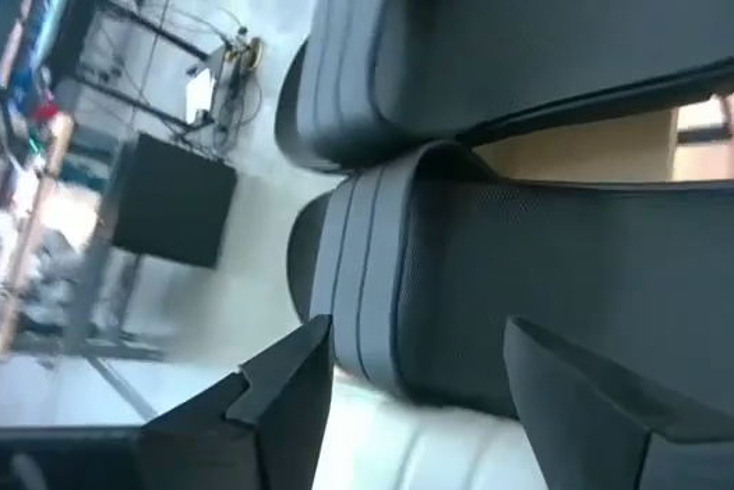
How far across, left or right, is the black slide @ [476, 71] from the jaws? Report lengths in m. Use a full sentence. -> In the left-right direction, the black slide @ [476, 71] is displaced from the claw by 0.03 metres to the right.
After a 0.23 metres push forward along its pointing axis, is the end effector still shy of the black slide @ [476, 71]? -> No
